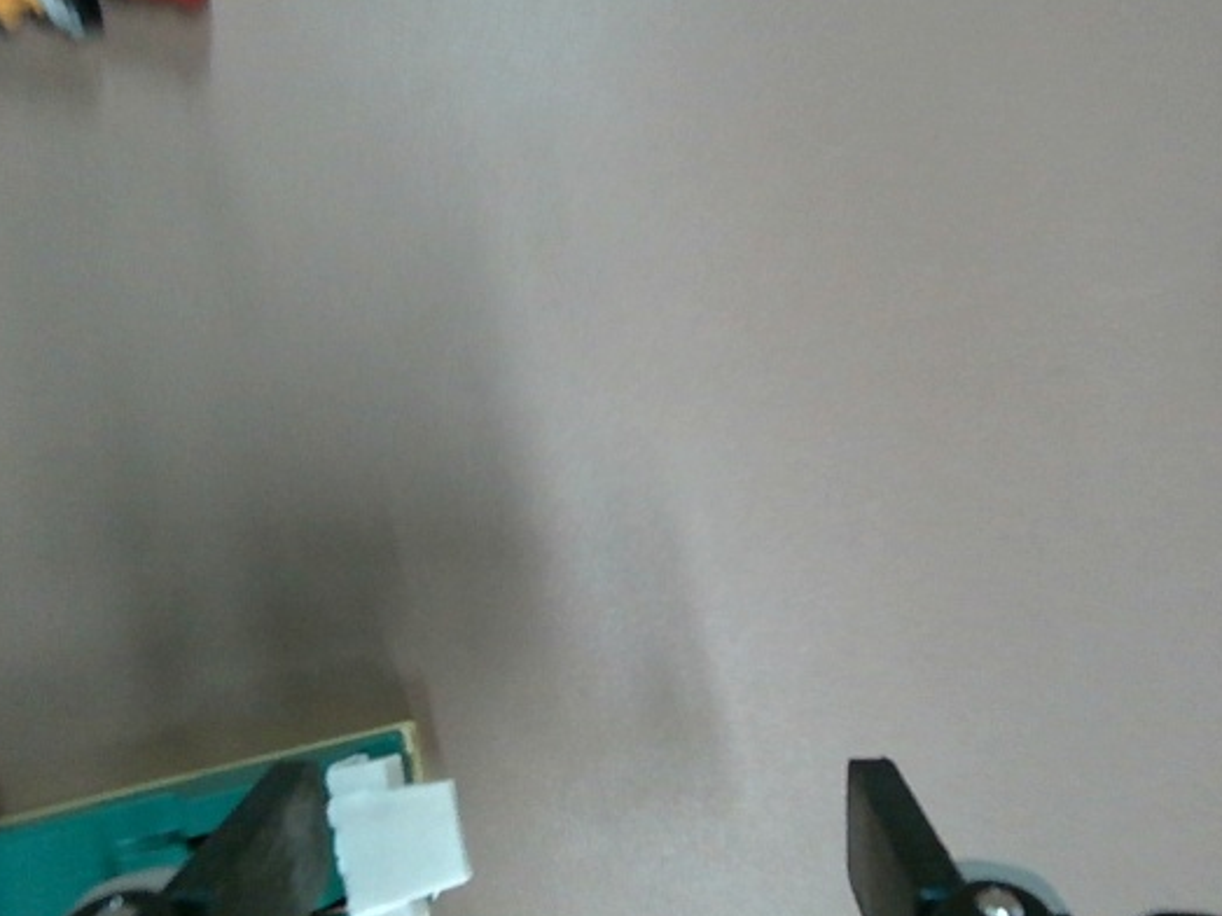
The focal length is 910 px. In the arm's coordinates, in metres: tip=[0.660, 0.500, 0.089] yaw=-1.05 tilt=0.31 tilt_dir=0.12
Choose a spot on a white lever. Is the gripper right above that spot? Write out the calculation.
White lever: pixel (398, 849)
Going straight down, the gripper lands at: (558, 728)
Offset right in the picture ≈ -0.037 m
Offset up in the picture ≈ -0.019 m
Picture right, in the arm's axes = (cos(yaw), sin(yaw)) = (cos(-1.05), sin(-1.05)) = (0.498, -0.867)
Picture up, in the arm's axes = (-sin(yaw), cos(yaw)) = (0.867, 0.498)
Move = offset right * picture right + offset up * picture up = -0.037 * (0.498, -0.867) + (-0.019) * (0.867, 0.498) = (-0.035, 0.023) m
Target = tip + move = (0.660, 0.500) + (-0.035, 0.023) = (0.625, 0.523) m
Distance to move = sqrt((-0.035)^2 + 0.023^2) = 0.042 m
Lined up (within 0.02 m)? 0.042 >= 0.02, so no
